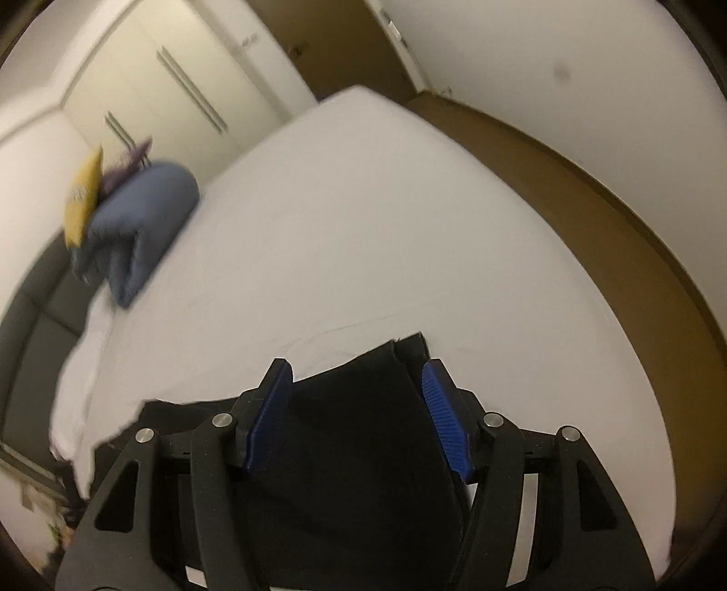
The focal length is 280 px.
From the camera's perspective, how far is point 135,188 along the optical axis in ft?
1.80

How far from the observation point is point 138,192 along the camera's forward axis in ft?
1.84

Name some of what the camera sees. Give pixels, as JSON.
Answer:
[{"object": "yellow cushion", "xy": [83, 200]}, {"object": "rolled blue quilted blanket", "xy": [136, 228]}, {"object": "black cloth", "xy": [364, 410]}]
